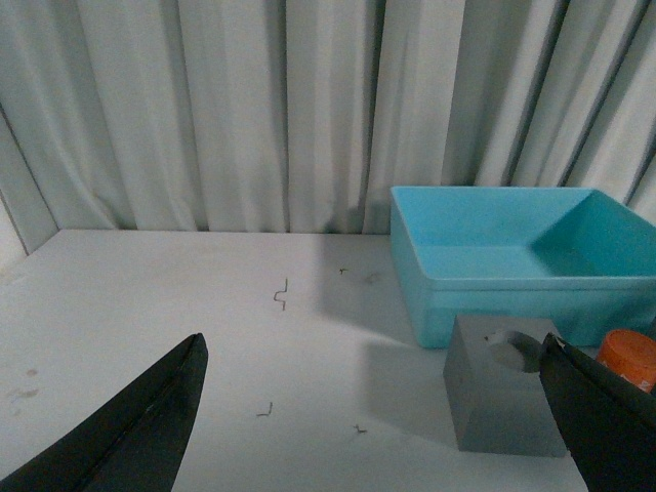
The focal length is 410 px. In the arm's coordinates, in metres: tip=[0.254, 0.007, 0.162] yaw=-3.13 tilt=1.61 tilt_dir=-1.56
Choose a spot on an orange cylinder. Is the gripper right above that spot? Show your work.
Orange cylinder: at (627, 353)
Spot straight below the gripper: below the picture
Offset right in the picture ≈ 0.255 m
Offset up in the picture ≈ 0.188 m
Picture right, in the arm's axes = (cos(yaw), sin(yaw)) = (cos(-3.13), sin(-3.13)) = (-1.000, -0.012)
Picture up, in the arm's axes = (-sin(yaw), cos(yaw)) = (0.012, -1.000)
Move = offset right × picture right + offset up × picture up = 0.255 × (-1.000, -0.012) + 0.188 × (0.012, -1.000) = (-0.253, -0.191) m
Target = tip + move = (0.254, 0.007) + (-0.253, -0.191) = (0.001, -0.184) m
Length of the move = √((-0.253)² + (-0.191)²) = 0.317 m
Lined up (within 0.02 m)? 0.317 ≥ 0.02, so no
